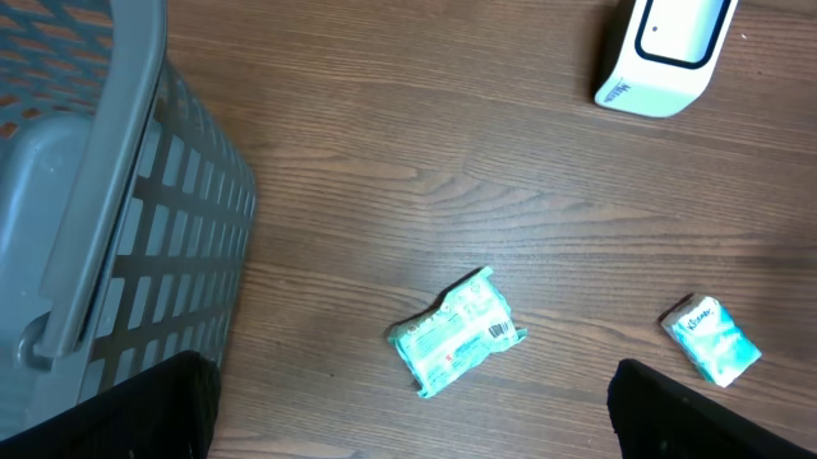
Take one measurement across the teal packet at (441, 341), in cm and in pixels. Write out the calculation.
Physical size ≈ 10.9 cm
Opposite edges: (407, 363), (505, 302)
Size in the image = sqrt((505 - 407)^2 + (363 - 302)^2) = 115 px
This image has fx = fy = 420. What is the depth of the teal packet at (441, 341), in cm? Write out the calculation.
Distance from the camera = focal length * physical size / size in the image = 420 * 10.9 / 115 = 39.8 cm
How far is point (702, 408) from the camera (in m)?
0.070
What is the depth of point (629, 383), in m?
0.089
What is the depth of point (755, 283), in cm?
43.0
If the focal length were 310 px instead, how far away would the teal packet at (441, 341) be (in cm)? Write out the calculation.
Distance from the camera = focal length * physical size / size in the image = 310 * 10.9 / 115 = 29.4 cm
